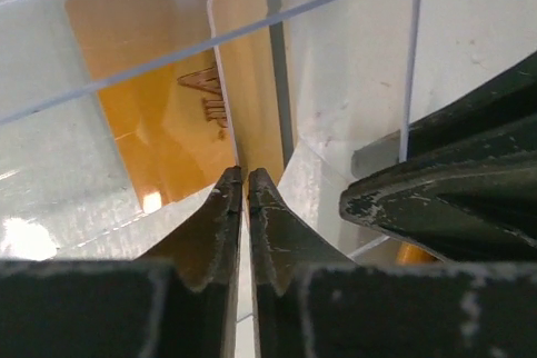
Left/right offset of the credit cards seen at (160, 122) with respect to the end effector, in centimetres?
2.8 centimetres to the left.
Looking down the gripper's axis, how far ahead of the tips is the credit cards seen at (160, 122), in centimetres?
1.8 centimetres.
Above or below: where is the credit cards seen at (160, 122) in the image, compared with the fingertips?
Above.
